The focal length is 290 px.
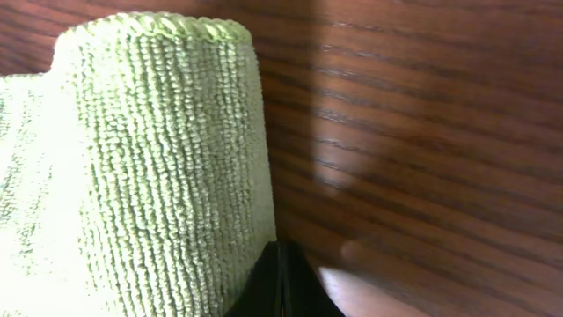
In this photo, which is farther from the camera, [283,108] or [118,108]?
[283,108]

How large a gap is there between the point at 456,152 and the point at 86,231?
9.7 cm

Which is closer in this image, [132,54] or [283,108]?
[132,54]

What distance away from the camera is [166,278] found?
0.072m

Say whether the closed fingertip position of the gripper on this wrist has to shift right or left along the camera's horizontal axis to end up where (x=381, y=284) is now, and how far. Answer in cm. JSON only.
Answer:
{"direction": "right", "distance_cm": 3.3}

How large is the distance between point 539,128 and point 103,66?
0.107m

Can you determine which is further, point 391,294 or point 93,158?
point 391,294

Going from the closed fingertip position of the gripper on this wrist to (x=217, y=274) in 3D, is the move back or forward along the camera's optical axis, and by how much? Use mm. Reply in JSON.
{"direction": "back", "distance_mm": 17}

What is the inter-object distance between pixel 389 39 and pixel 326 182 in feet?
0.146

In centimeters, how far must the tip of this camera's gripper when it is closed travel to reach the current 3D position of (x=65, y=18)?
12.7

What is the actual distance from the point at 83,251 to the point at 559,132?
0.392ft

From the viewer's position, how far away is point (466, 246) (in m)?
0.080

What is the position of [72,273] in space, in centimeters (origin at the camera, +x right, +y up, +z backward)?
(-5.2, -2.9, -7.1)

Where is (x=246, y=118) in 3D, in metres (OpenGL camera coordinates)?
(-0.009, 0.011, -0.083)

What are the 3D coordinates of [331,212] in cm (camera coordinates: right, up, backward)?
(1.7, -1.8, -9.2)

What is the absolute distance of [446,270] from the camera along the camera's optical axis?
83 millimetres

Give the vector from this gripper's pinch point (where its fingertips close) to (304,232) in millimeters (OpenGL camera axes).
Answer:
(9, 9, -2)

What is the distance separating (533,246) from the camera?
0.074 metres

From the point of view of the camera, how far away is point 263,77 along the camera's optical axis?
0.298 ft

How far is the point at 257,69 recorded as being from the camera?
86 millimetres

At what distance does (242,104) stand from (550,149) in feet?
0.257

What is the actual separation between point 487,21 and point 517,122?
0.026 metres

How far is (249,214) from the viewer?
8.5 centimetres

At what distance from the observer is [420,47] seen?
0.074m

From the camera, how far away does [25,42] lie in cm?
12.5
